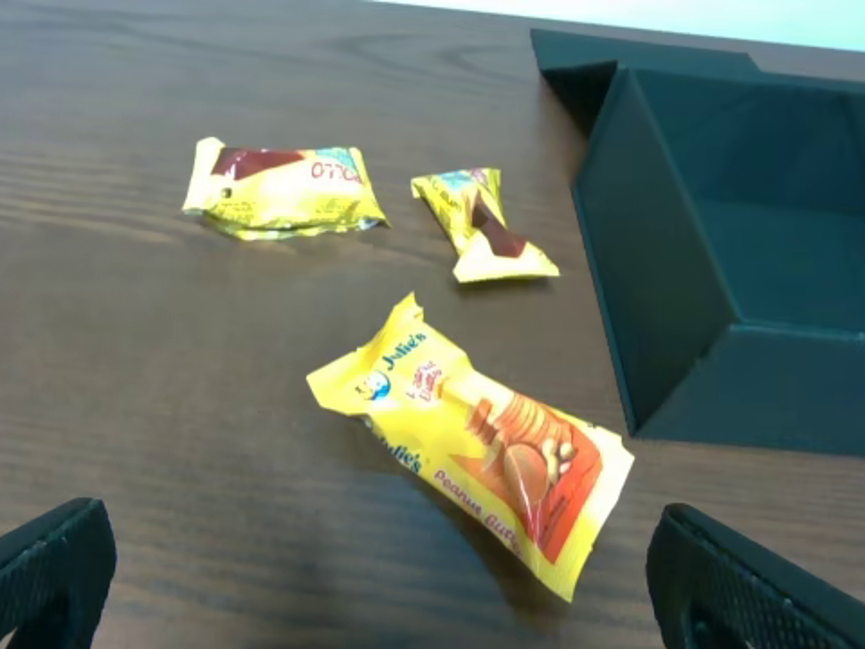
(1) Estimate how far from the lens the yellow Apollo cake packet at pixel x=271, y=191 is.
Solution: about 0.299 m
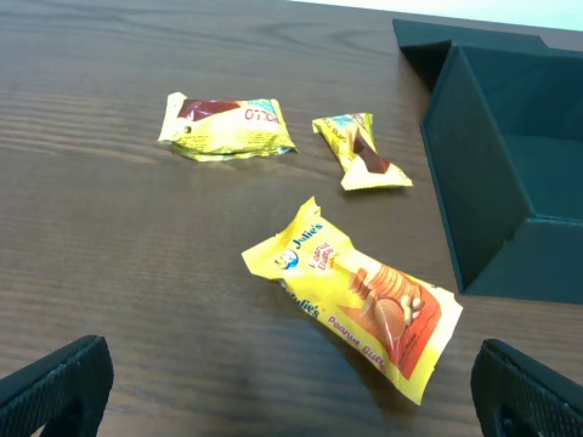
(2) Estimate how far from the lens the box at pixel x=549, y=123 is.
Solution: about 0.355 m
